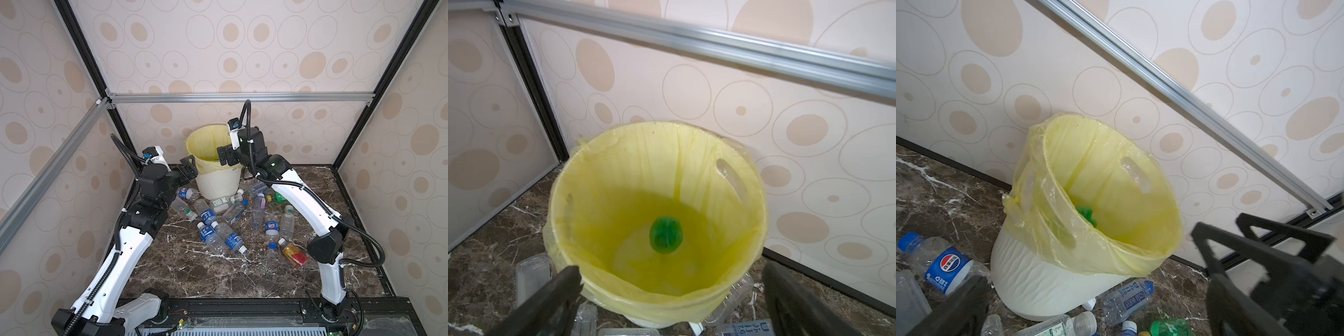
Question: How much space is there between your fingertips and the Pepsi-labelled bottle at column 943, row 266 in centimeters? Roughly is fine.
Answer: 37

